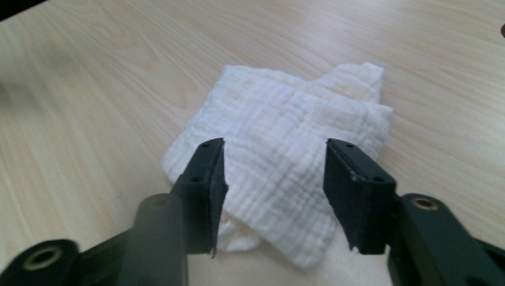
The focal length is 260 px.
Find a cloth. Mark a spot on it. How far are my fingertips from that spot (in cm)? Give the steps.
Where the fingertips would meet: pixel (272, 157), depth ≈ 11.2 cm
Cloth: pixel (280, 136), depth ≈ 15.9 cm
Ahead = object depth - fingertip depth = 15.9 - 11.2 = 4.7 cm
Right of the fingertips ≈ 0.9 cm
Down from the fingertips ≈ -1.0 cm
Total distance = √(ahead² + right² + down²) = √(4.7² + 0.9² + (-1.0)²) = 4.9 cm
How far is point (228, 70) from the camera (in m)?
0.194
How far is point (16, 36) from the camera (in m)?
0.362
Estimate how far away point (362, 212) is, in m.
0.073
